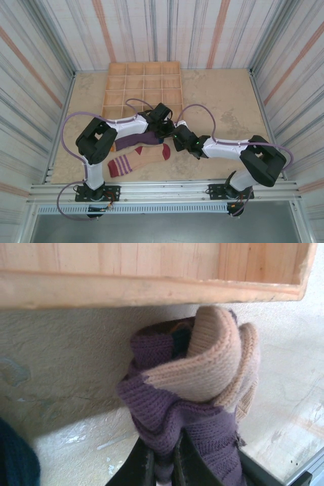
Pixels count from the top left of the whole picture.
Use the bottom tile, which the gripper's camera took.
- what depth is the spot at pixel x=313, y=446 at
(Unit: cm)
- 35.0 centimeters
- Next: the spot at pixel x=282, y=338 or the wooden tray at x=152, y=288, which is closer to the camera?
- the wooden tray at x=152, y=288
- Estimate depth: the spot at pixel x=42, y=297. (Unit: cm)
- 3.4 centimeters
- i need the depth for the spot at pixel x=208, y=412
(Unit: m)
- 0.073 meters
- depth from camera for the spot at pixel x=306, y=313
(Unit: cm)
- 19.2 centimeters
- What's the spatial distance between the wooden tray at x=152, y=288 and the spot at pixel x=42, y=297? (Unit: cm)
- 2.2 centimeters
